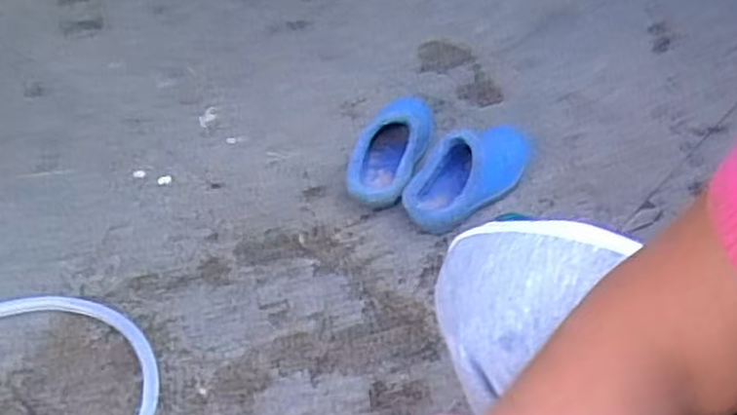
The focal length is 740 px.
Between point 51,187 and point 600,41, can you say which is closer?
point 51,187

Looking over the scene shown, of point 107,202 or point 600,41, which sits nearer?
point 107,202

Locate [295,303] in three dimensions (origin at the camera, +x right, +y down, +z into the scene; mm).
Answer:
(-96, 127, 985)

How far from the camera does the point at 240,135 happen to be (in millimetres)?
1255

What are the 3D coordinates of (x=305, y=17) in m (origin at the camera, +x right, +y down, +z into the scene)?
(-0.132, -0.399, 1.556)

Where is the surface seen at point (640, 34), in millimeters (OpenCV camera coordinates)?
(531, -337, 1449)

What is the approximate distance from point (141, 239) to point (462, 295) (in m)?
0.776

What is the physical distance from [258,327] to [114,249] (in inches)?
10.58

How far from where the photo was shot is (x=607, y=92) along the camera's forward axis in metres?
1.310

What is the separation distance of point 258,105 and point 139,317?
0.484m

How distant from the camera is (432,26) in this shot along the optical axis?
4.872 ft

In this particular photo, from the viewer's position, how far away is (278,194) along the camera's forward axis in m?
1.143

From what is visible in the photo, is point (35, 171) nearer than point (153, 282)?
No

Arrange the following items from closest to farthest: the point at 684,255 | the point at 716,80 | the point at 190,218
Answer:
the point at 684,255, the point at 190,218, the point at 716,80

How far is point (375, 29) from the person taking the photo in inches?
58.50

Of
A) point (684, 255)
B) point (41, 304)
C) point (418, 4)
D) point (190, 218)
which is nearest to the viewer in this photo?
point (684, 255)

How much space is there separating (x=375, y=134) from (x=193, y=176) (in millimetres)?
304

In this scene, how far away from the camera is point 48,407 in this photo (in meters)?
0.884

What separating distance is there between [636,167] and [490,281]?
2.796 feet

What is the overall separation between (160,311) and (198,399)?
6.04 inches

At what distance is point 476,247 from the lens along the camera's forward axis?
424 millimetres

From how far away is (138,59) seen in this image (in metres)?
1.452

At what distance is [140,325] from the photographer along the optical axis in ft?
3.156
